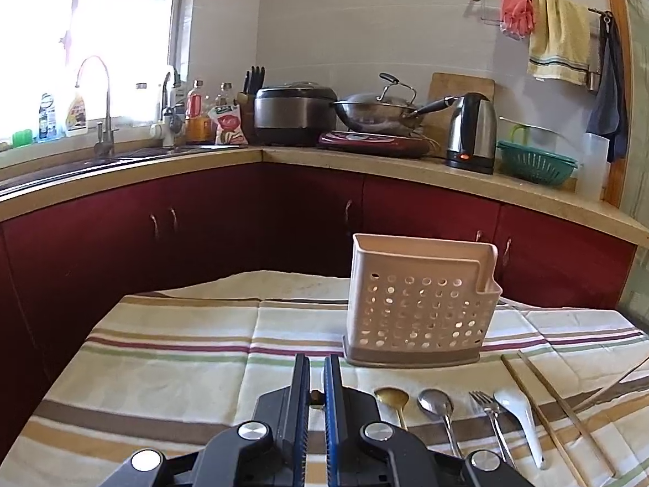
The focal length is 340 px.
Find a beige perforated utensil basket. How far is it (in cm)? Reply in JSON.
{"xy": [423, 299], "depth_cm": 35.7}
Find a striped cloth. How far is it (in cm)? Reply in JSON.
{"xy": [171, 369], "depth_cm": 36.6}
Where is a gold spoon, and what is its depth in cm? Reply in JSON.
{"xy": [395, 399], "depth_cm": 34.0}
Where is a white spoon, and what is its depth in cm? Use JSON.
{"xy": [512, 399], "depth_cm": 31.8}
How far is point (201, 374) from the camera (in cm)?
36.2
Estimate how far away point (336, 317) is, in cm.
49.0
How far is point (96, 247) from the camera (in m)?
0.625
